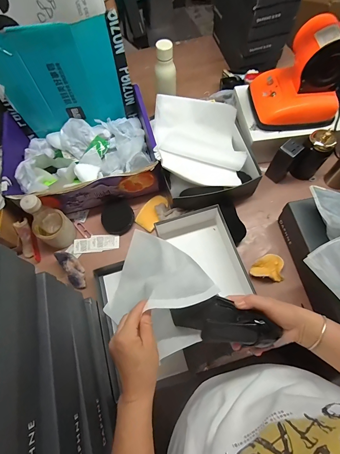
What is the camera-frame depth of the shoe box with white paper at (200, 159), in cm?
75.1
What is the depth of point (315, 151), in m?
0.687
